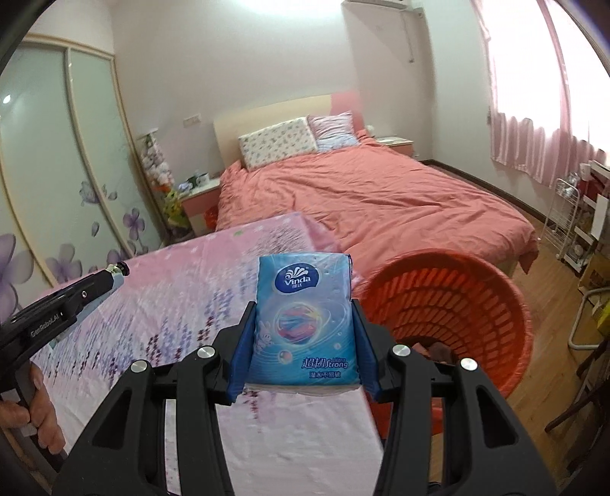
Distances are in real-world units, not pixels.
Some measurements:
point-to-point distance pixel x=288, y=99–pixel x=422, y=344: 234.8 cm
pixel x=422, y=344 depth: 45.5 cm
more remote of pixel x=218, y=344 and pixel x=225, y=435: pixel x=225, y=435
pixel x=341, y=310 camera distance: 10.5 cm
depth of pixel x=231, y=157: 207.1 cm
Euclidean pixel x=225, y=435–pixel x=218, y=344: 18.9 cm
pixel x=341, y=107 depth estimate: 209.2 cm
depth to pixel x=288, y=99: 200.7 cm
